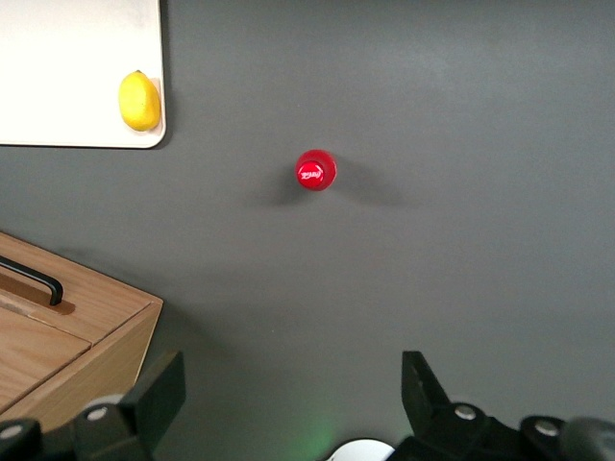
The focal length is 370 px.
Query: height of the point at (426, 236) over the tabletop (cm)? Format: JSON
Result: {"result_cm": 0.0}
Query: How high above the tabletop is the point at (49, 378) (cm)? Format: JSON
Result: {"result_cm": 24.4}
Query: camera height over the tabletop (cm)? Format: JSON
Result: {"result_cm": 58.1}
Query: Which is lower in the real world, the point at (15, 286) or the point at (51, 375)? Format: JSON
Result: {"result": "point at (15, 286)"}
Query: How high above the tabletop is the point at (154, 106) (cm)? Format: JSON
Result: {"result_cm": 2.5}
